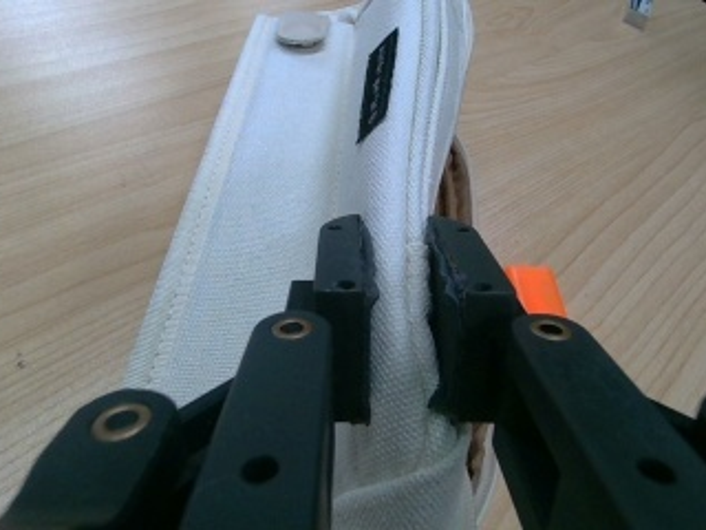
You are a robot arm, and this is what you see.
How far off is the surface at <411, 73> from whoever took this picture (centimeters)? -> Around 14.9 cm.
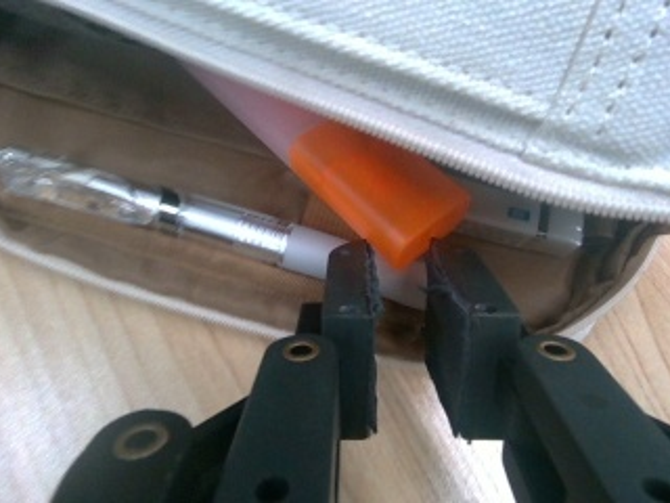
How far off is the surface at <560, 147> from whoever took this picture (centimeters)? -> Around 6.9 cm.
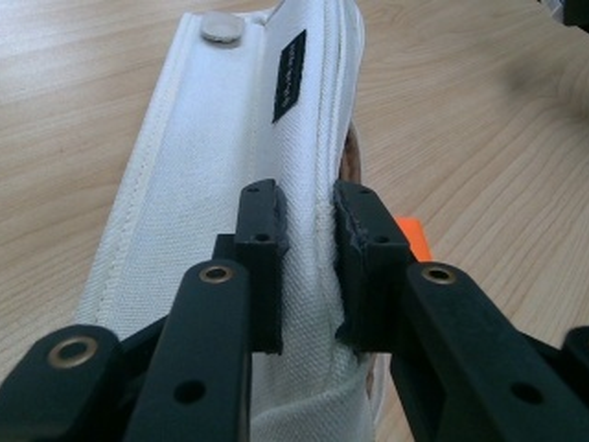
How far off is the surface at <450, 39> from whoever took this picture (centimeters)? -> Around 36.8 cm.
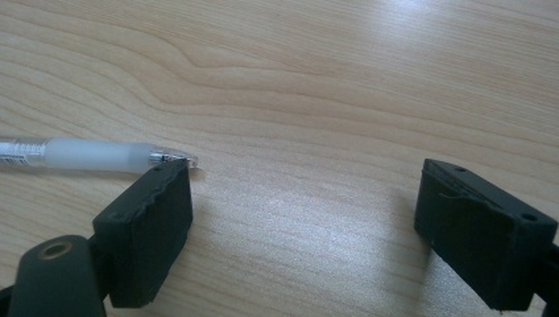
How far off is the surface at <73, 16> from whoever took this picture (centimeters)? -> Around 15.8 cm.
